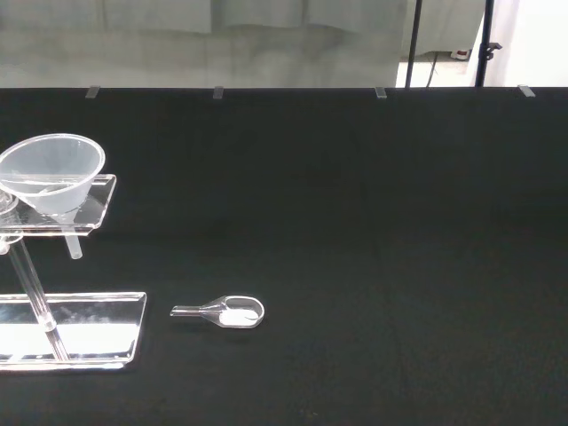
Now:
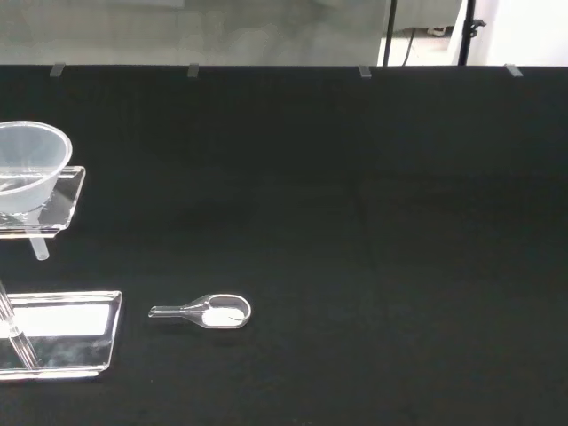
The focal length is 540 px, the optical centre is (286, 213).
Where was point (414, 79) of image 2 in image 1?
[427, 100]
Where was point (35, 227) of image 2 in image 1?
[70, 226]
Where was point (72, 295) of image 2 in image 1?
[101, 296]
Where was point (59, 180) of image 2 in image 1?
[92, 186]
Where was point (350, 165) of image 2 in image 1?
[363, 180]
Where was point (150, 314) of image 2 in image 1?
[171, 313]
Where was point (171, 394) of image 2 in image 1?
[189, 386]
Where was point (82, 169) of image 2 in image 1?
[113, 176]
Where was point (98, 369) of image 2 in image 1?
[123, 361]
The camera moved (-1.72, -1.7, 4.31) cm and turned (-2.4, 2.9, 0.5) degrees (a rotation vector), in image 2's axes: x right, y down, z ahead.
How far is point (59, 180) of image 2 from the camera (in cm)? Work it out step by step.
Same point in image 1: (92, 186)
Lens distortion: small
Without the rotation = (92, 186) rotated by (2.4, -2.9, -0.5) degrees = (60, 164)
Disparity in y = 164 − 180 = -16 px
Pixels from centre = 164 − 213 = -49 px
Depth = (focal length × move down − pixels from centre × move ahead) ÷ disparity = (540 × (-1.7) − (-49) × 4.31) ÷ (-16) = (-918 − (-211.19)) ÷ (-16) = -706.81 ÷ (-16) = 44.2 cm
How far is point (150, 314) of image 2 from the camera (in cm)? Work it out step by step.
Same point in image 1: (171, 313)
Lens distortion: small
Without the rotation = (171, 313) rotated by (2.4, -2.9, -0.5) degrees = (144, 292)
Disparity in y = 292 − 314 = -22 px
Pixels from centre = 292 − 213 = 79 px
Depth = (focal length × move down − pixels from centre × move ahead) ÷ disparity = (540 × (-1.7) − 79 × 4.31) ÷ (-22) = (-918 − 340.49) ÷ (-22) = -1258.49 ÷ (-22) = 57.2 cm
